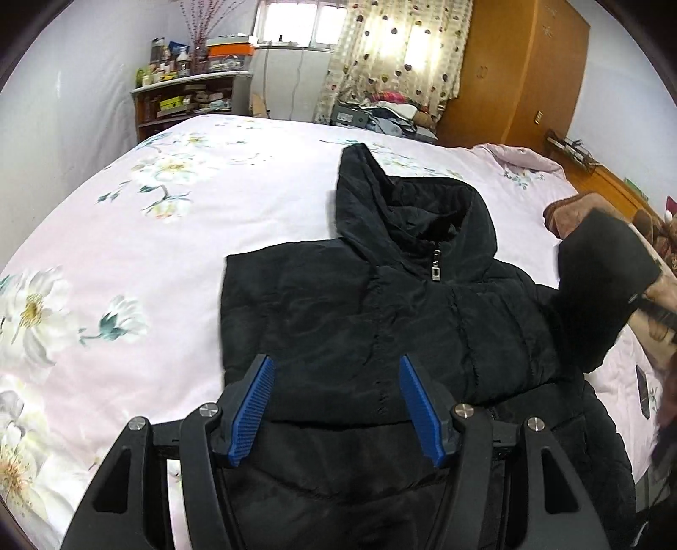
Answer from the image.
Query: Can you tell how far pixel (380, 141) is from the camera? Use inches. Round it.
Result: I'd say 33 inches.
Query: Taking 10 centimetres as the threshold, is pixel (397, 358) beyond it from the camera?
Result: Yep
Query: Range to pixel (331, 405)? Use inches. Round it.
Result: The depth is 7 inches.
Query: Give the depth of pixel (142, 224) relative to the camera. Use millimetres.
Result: 288 millimetres from the camera.
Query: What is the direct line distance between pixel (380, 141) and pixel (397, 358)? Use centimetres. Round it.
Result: approx 90 centimetres
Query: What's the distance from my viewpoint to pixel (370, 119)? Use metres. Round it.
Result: Depth: 1.36 metres.
